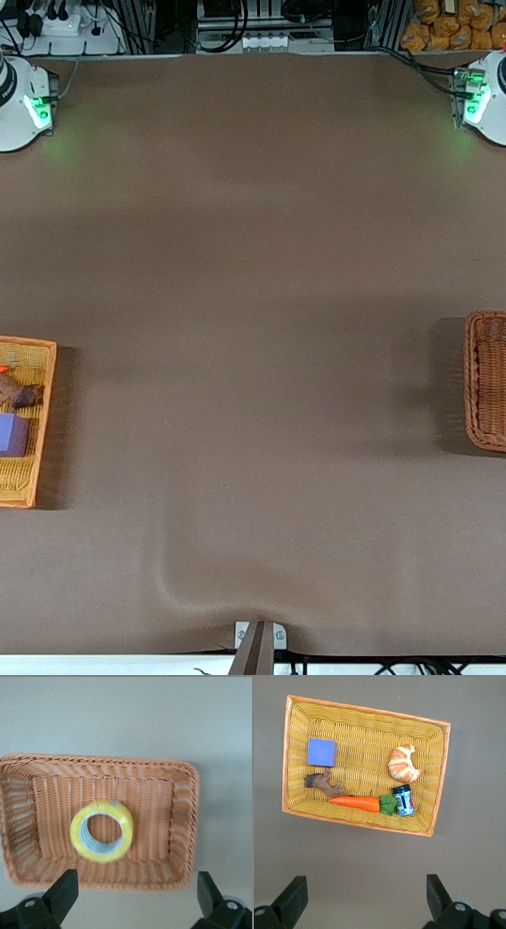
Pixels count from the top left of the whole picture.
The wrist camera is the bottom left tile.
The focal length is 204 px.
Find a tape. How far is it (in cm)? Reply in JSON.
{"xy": [100, 856], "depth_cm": 37.5}
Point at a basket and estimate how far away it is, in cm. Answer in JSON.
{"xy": [184, 807], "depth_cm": 37.8}
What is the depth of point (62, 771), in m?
0.369
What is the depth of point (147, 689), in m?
0.371
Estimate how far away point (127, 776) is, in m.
0.390
